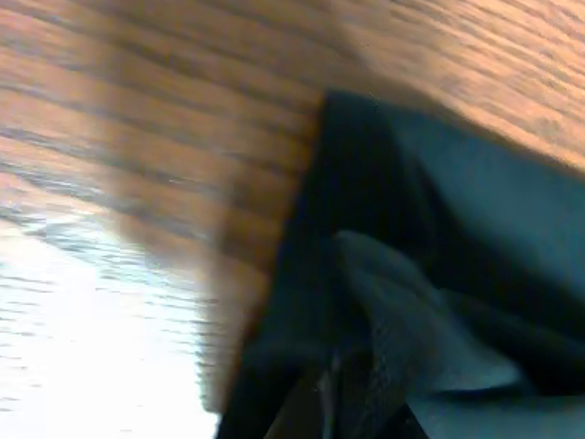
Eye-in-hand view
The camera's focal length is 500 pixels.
How far from the camera would you say the spot at pixel (199, 76) is, in mm?
Answer: 149 millimetres.
How far away does the spot at pixel (54, 270) sit from the point where this was shot, in mm?
Answer: 151 millimetres.
The spot at pixel (567, 76) from the spot at pixel (54, 270), distance, in mm?
Answer: 185 millimetres.
